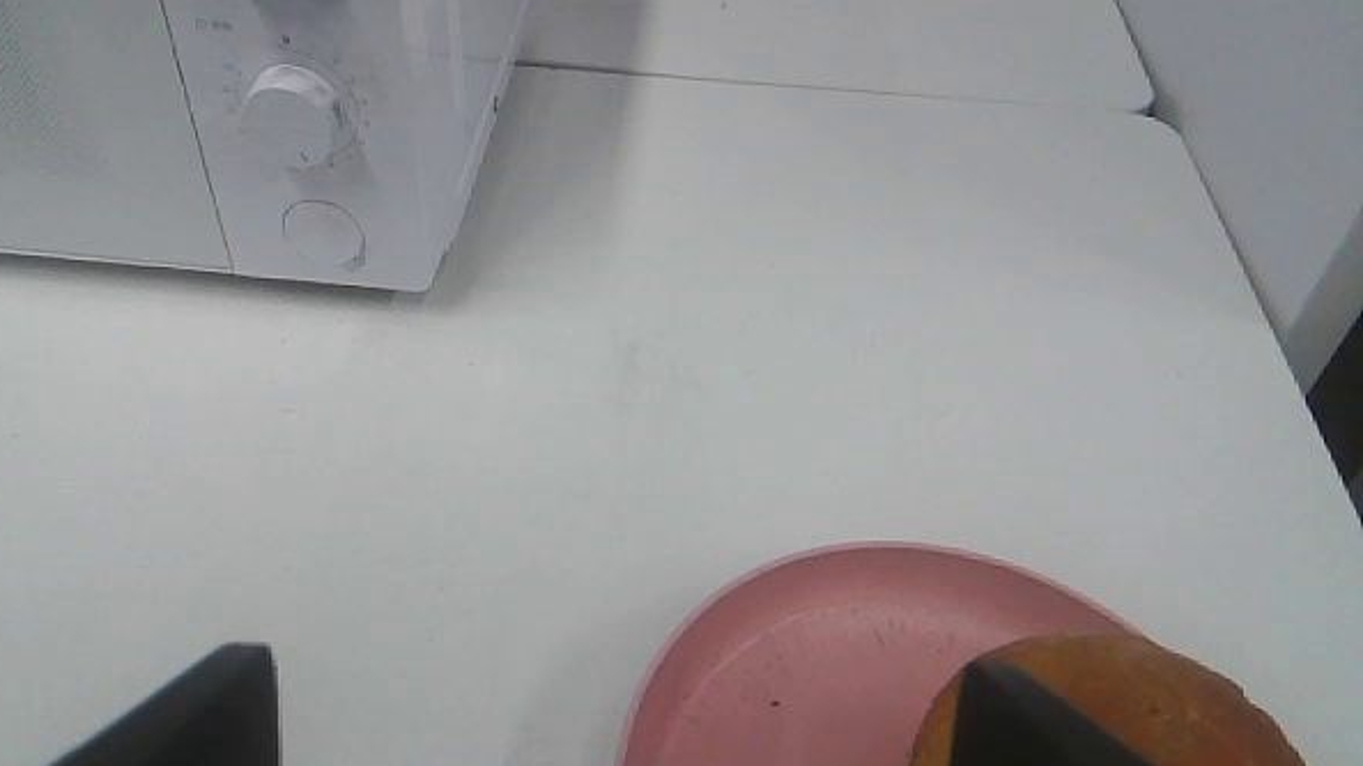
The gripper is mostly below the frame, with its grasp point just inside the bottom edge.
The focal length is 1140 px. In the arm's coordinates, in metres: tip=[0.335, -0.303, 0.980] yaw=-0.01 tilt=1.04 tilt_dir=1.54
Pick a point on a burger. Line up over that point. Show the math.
Burger: at (1196, 730)
Where the gripper would land: below the image
Gap right in the image: about 0.150 m
Gap up in the image: about 0.070 m
Image right, in the arm's axes = (cos(yaw), sin(yaw)) = (cos(-0.01), sin(-0.01)) = (1.000, -0.010)
Image up, in the arm's axes = (-sin(yaw), cos(yaw)) = (0.010, 1.000)
Move = gap right * image right + gap up * image up = 0.150 * (1.000, -0.010) + 0.070 * (0.010, 1.000) = (0.151, 0.069) m
Target = tip + move = (0.335, -0.303) + (0.151, 0.069) = (0.486, -0.234) m
Distance to move = sqrt(0.151^2 + 0.069^2) = 0.166 m
Lined up to begin with (within 0.02 m)? 0.166 >= 0.02, so no
